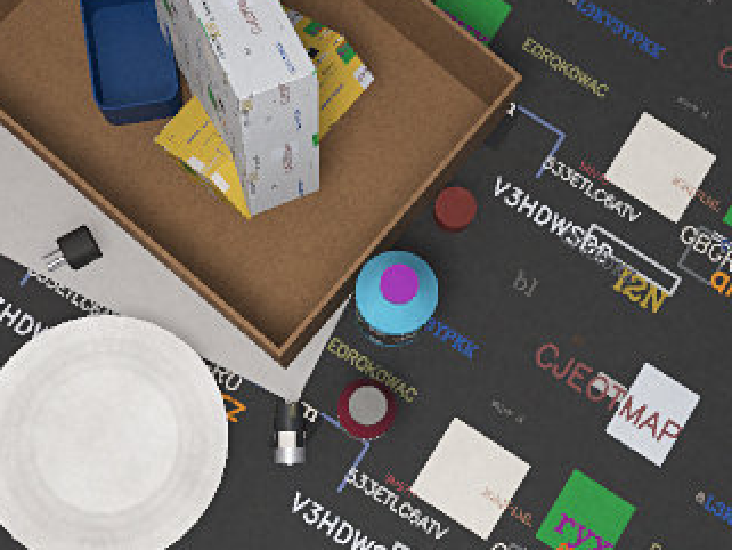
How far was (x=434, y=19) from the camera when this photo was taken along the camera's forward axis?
117.2 cm

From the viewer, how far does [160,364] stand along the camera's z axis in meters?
1.218

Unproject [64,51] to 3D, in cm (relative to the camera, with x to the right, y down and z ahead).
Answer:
(-26.8, -19.9, 126.4)

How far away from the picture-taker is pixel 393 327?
3.690 feet

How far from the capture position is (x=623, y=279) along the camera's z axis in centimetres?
124.8

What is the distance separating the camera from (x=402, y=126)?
4.133 feet

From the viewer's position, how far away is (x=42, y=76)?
1260 mm

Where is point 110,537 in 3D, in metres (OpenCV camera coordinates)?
(-0.210, 0.216, 1.194)

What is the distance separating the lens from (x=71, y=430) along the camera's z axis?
1.216 metres

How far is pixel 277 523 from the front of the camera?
1.211 m

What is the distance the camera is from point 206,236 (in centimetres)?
124.1
